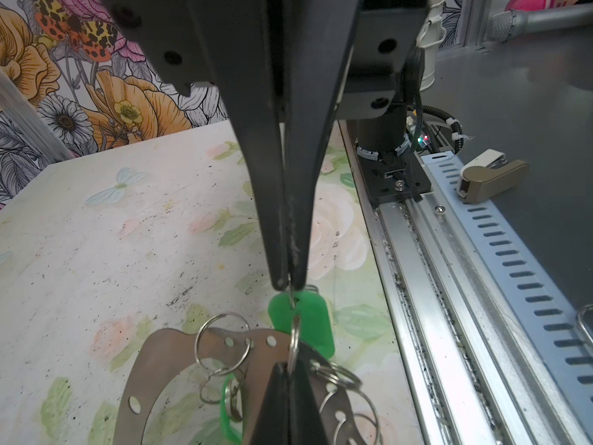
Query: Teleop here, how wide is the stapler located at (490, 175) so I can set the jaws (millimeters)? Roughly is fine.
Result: 45 mm
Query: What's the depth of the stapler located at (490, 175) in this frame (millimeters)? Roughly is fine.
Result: 282 mm
